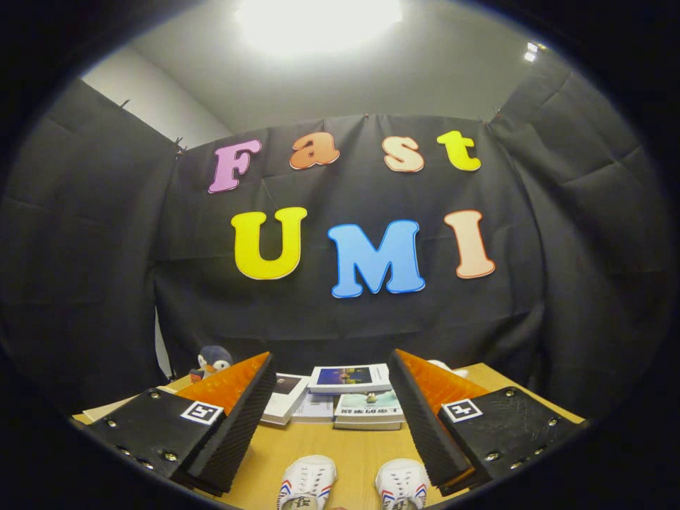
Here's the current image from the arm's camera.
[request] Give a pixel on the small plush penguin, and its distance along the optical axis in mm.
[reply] x=211, y=363, 504 mm
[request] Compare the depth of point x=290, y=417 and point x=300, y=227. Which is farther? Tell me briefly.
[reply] Depth comparison of point x=290, y=417 and point x=300, y=227: the farther is point x=300, y=227.
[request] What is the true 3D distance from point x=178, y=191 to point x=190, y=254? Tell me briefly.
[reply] Point x=178, y=191 and point x=190, y=254 are 481 mm apart.
